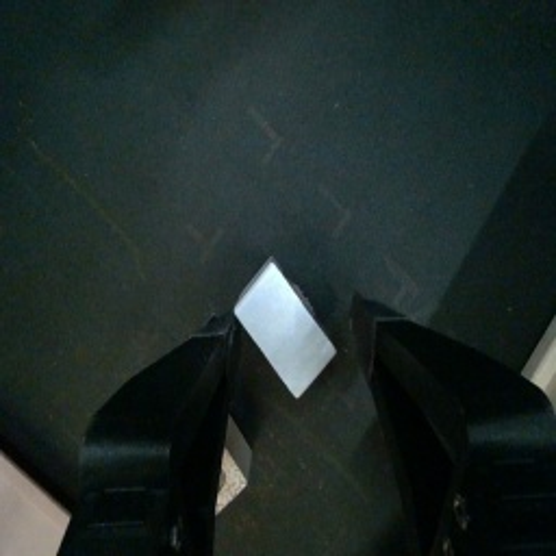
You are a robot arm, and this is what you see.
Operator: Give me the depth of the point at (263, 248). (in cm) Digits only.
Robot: 17.2
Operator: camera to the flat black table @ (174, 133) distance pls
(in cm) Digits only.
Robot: 17.0
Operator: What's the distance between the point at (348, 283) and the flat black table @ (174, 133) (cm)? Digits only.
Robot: 10.3
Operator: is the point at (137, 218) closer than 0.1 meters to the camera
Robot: Nope
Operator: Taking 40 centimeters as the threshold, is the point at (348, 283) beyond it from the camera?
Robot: Nope
